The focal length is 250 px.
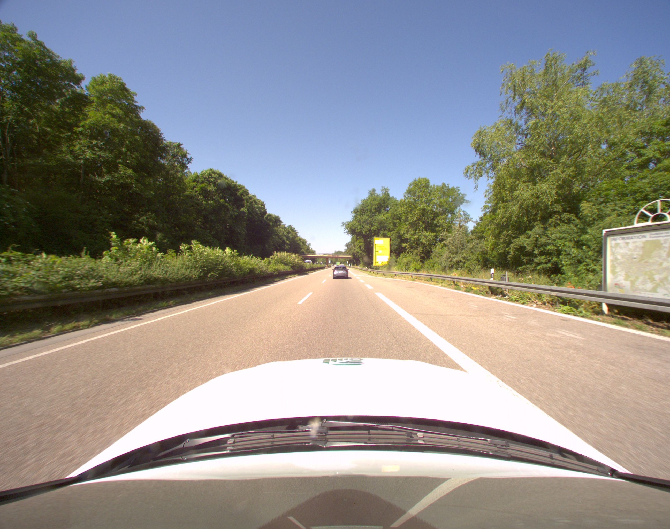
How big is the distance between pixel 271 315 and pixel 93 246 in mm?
27086

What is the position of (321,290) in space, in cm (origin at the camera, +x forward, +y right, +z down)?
(1502, -107, 163)

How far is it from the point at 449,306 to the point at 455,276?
799 cm

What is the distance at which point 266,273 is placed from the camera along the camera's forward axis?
20.7m

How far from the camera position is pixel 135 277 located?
836cm

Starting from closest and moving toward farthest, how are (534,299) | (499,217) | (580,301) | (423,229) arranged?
(580,301) → (534,299) → (499,217) → (423,229)

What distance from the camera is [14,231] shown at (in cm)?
1785

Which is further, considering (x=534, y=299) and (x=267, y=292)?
(x=267, y=292)

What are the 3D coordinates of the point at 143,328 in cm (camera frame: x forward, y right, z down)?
(620, -486, 159)

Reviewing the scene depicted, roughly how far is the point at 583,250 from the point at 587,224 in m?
2.94

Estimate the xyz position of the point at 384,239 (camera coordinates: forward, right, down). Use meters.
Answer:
(47.20, 8.46, -4.37)

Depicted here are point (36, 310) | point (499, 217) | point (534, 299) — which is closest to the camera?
point (36, 310)

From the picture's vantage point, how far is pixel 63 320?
631 cm

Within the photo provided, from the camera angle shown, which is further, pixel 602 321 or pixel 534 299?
pixel 534 299

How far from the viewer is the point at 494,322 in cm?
646

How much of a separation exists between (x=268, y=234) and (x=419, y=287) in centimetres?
6500

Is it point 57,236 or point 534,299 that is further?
point 57,236

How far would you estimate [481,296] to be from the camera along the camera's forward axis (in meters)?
11.6

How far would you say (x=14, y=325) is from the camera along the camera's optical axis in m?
5.54

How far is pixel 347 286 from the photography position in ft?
58.6

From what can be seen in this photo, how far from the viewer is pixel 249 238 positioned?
7973 cm

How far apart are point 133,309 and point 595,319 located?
13.6 metres

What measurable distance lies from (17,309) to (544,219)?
62.4 feet
